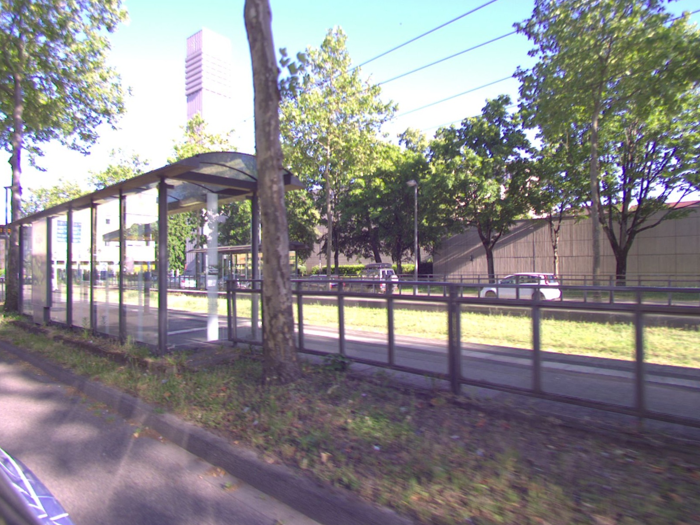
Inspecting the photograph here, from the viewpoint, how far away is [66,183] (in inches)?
1810

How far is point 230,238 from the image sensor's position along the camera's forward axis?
4594cm

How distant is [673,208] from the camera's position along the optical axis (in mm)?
26535

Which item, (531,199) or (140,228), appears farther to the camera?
(531,199)

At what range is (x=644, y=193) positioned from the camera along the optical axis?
2571cm

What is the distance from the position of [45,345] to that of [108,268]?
219cm

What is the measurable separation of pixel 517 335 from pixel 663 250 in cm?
2960

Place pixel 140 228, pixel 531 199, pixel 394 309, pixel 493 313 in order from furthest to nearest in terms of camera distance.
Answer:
pixel 531 199 > pixel 493 313 > pixel 140 228 > pixel 394 309

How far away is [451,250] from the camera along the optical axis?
139 ft

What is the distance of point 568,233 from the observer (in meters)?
35.4

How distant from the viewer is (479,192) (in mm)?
27639

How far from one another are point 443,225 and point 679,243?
16964 millimetres

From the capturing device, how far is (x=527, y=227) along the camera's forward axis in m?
37.6

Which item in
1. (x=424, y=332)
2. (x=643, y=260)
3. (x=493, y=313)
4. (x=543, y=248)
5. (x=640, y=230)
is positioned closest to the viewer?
(x=424, y=332)

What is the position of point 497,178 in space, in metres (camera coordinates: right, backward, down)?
(9.95, -29.02, -5.48)

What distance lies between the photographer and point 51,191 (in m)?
46.8

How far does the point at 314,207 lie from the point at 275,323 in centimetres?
2783

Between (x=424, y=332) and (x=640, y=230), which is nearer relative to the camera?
(x=424, y=332)

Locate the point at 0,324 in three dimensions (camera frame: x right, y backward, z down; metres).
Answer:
(-8.46, -11.07, 1.46)

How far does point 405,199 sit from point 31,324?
35354mm

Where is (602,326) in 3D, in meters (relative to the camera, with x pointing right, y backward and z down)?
(6.17, -10.42, 1.53)

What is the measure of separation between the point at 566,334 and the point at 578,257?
29.5m

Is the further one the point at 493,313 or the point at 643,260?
the point at 643,260
